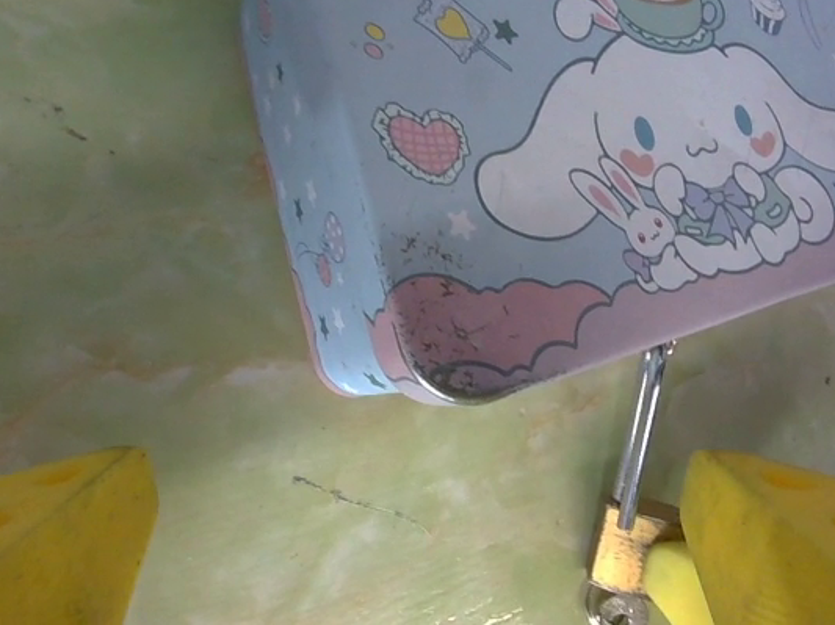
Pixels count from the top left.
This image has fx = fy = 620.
- lateral/vertical alignment correction for the padlock near (622, 549)
- Right: 0.062 meters and down: 0.098 meters.
- Tell me the sideways offset of the tin near (567, 108) relative to the end effector.
- Right: 0.032 meters.
- Up or down from the gripper's aim in the wrist cam: how far to the tin near (567, 108)?
- Up: 0.034 meters.
- Project the fingertip-to-padlock near (622, 549) vector onto the approach axis: how long is it?
- 0.050 meters.
- How much reach is still needed along the approach axis to get level with the tin near (567, 108)?
- 0.063 meters.
